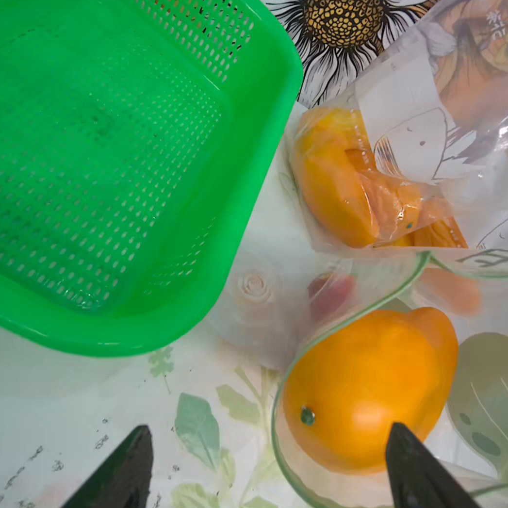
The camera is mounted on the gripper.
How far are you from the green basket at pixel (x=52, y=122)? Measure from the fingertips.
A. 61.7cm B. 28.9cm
B. 28.9cm
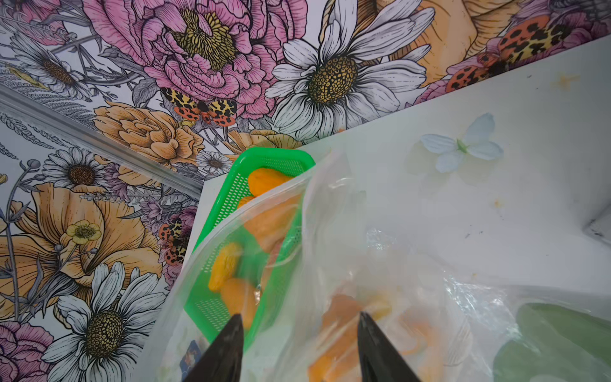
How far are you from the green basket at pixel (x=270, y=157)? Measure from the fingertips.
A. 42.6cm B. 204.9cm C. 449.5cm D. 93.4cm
A. 42.6cm
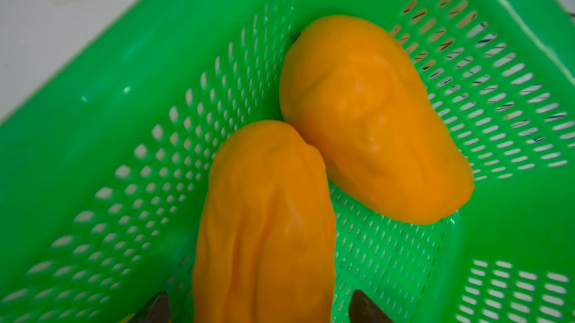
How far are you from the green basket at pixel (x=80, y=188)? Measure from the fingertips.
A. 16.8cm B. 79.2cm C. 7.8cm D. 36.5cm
C. 7.8cm
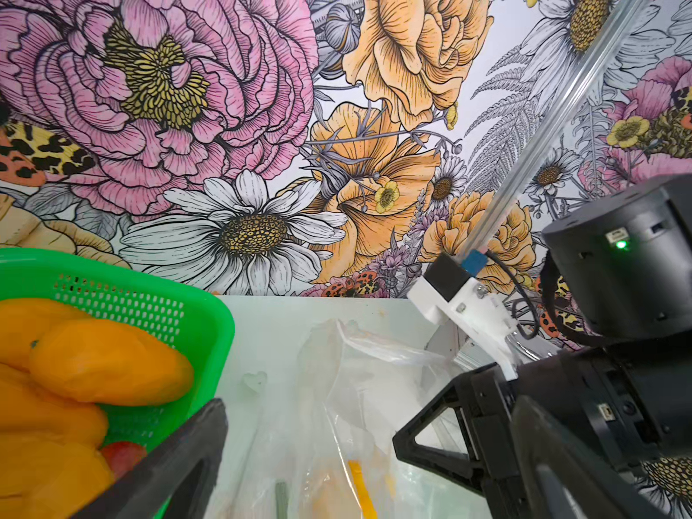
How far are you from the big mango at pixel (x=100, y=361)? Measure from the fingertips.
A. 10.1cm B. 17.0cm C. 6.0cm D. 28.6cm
D. 28.6cm
